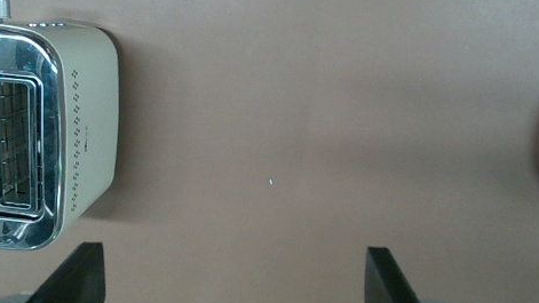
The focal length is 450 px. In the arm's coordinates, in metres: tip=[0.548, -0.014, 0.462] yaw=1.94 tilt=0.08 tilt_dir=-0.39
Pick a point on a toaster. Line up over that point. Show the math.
Toaster: pixel (18, 133)
Spot straight below the gripper: (275, 98)
Error right in the picture ≈ -0.280 m
Error up in the picture ≈ -0.013 m
Picture right, in the arm's axes = (cos(yaw), sin(yaw)) = (cos(1.94), sin(1.94)) = (-0.361, 0.933)
Picture up, in the arm's axes = (-sin(yaw), cos(yaw)) = (-0.933, -0.361)
Move = error right * picture right + error up * picture up = -0.280 * (-0.361, 0.933) + (-0.013) * (-0.933, -0.361) = (0.113, -0.257) m
New position = tip + move = (0.548, -0.014) + (0.113, -0.257) = (0.661, -0.271) m
Distance to move = sqrt(0.113^2 + (-0.257)^2) = 0.281 m
Lined up before moving (within 0.02 m)? 0.281 >= 0.02, so no
